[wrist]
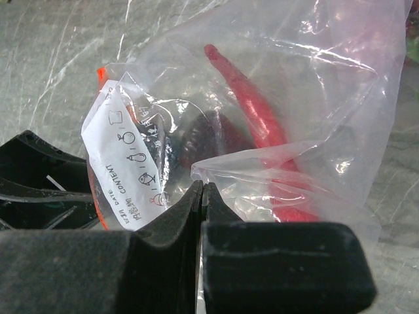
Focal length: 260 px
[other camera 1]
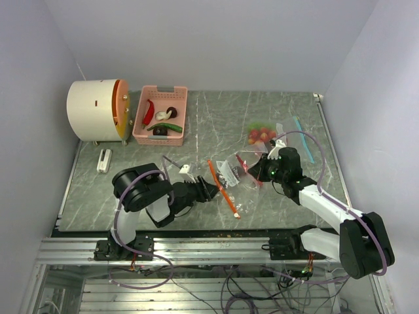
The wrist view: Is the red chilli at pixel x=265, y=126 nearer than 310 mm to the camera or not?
Yes

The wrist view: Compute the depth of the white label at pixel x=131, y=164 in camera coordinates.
177 mm

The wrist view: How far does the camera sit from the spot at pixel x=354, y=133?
174 mm

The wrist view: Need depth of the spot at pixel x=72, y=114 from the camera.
343 mm

